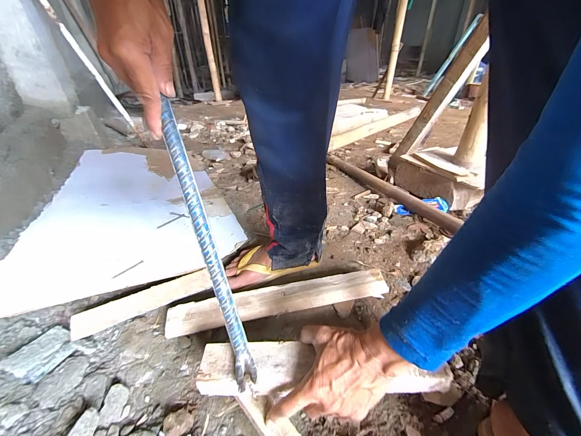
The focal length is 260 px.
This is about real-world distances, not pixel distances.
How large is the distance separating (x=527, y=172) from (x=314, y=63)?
0.29 m

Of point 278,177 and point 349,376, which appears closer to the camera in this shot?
point 349,376

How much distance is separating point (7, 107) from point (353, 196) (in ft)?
4.79

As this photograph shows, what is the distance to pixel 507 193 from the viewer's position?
0.19m

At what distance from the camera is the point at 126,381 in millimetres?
438

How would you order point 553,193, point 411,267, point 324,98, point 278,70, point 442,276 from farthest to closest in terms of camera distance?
point 411,267 > point 324,98 > point 278,70 > point 442,276 > point 553,193

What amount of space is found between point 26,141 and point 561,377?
4.961ft

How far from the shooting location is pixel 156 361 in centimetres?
47.2

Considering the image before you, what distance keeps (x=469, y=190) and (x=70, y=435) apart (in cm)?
98.7

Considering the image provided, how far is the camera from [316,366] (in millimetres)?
326

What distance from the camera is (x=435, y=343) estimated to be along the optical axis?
0.25 meters

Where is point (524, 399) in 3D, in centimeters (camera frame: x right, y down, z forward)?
(25.2, 19.5, 28.4)

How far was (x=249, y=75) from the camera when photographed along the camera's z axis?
1.160ft

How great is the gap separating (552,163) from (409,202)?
0.69 metres

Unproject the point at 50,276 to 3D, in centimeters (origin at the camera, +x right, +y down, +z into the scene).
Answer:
(-53.8, 13.0, 59.4)

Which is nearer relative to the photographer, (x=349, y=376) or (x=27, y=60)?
(x=349, y=376)

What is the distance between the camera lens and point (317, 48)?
0.36m

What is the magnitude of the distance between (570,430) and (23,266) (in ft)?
3.13

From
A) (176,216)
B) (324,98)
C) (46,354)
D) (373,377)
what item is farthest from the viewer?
(176,216)

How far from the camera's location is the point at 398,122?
162.1 centimetres

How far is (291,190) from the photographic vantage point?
458 mm

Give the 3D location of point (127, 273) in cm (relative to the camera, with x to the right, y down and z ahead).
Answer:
(-37.0, 12.6, 60.2)

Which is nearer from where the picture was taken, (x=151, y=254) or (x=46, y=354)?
(x=46, y=354)
